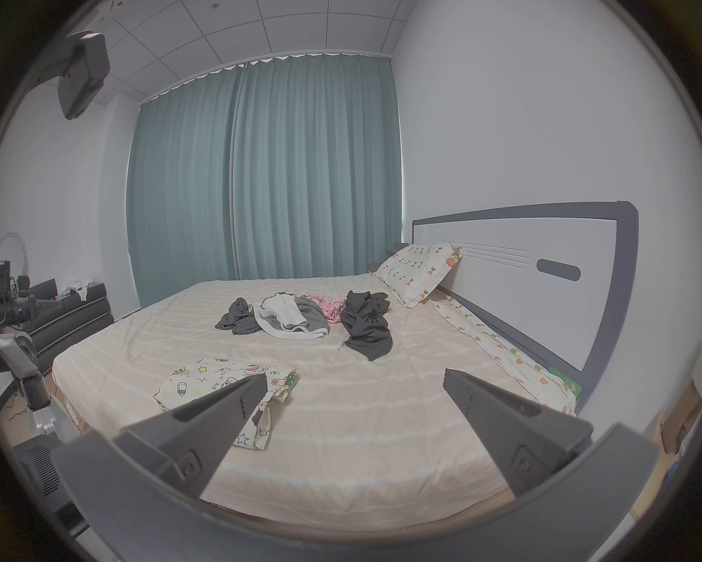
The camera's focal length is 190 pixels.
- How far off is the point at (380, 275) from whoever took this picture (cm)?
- about 138.4cm
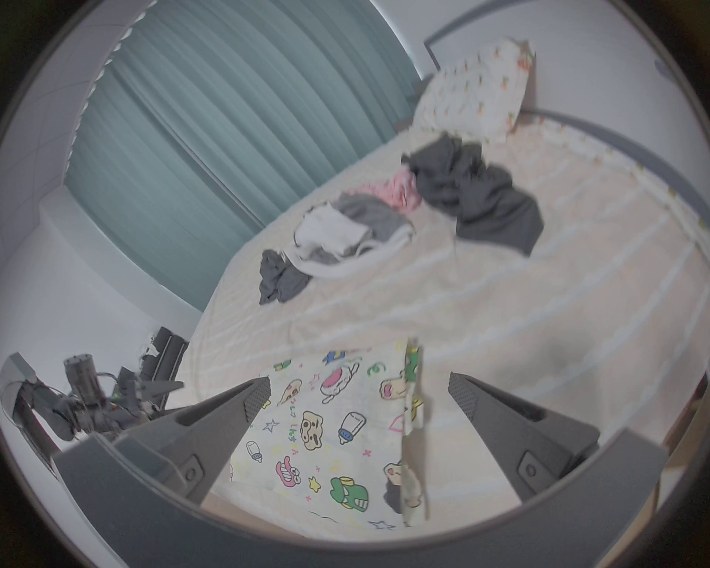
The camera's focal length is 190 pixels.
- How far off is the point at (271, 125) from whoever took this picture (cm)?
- about 103.5cm
